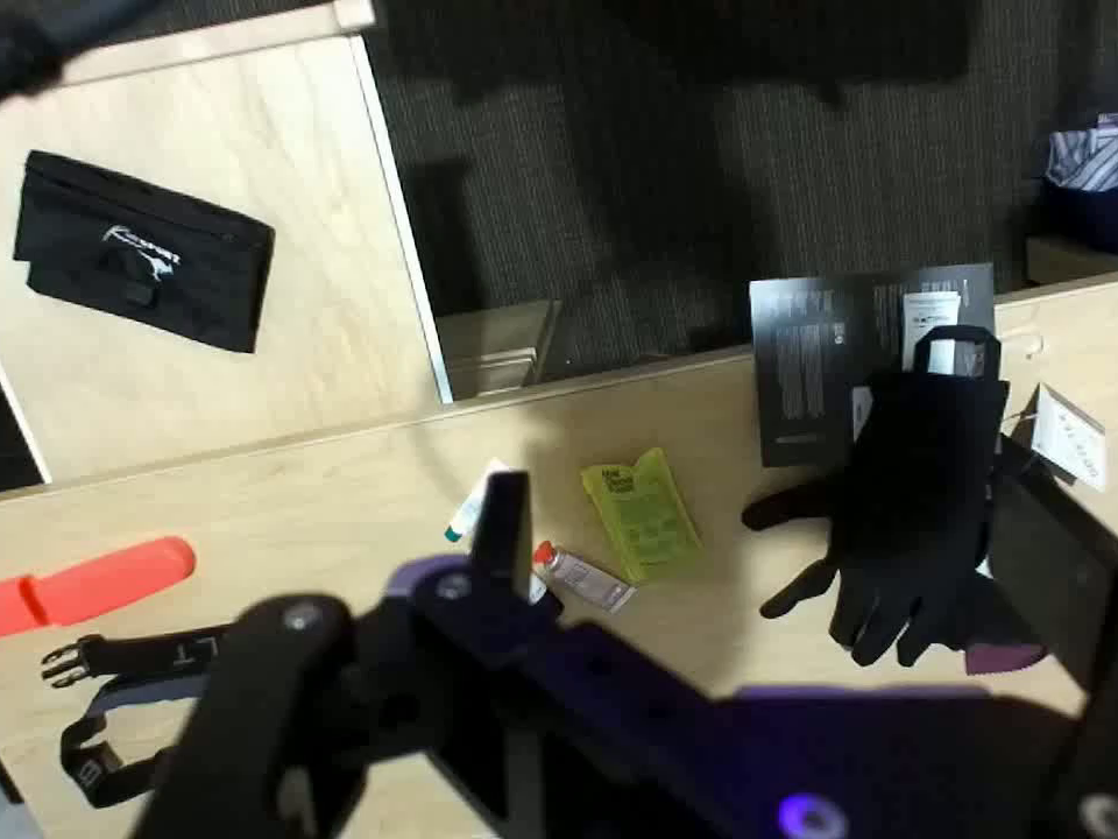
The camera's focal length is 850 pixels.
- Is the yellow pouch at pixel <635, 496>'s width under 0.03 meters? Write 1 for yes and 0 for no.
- 0
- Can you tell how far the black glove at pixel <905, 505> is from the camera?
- Maybe 54.9 centimeters.
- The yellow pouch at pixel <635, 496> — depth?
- It's roughly 60.6 centimeters from the lens.
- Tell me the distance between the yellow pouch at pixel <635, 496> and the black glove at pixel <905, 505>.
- Roughly 18.1 centimeters in a straight line.
